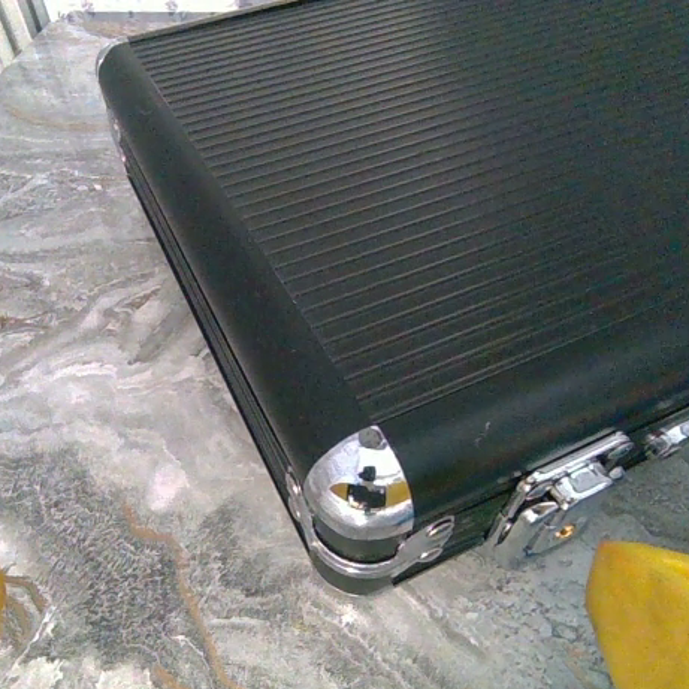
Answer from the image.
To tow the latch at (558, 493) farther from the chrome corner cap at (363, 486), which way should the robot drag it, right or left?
right
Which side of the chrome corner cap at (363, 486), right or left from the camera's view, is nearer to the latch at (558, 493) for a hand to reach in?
right
